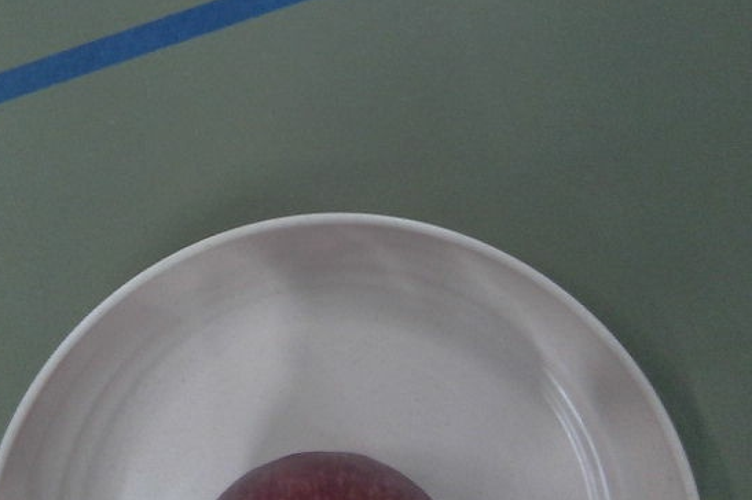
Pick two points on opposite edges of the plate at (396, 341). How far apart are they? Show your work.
Physical size ≈ 17.2 cm
Edges: (32, 385), (649, 385)
Size in the image = 649 - 32 = 617 px
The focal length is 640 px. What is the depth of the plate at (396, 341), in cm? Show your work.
Depth = focal length * physical size / size in the image = 640 * 17.2 / 617 = 17.8 cm
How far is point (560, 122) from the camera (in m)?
0.21
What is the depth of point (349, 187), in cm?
20.7
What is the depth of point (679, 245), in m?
0.20
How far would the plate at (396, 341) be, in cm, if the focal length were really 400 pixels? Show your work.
Depth = focal length * physical size / size in the image = 400 * 17.2 / 617 = 11.2 cm
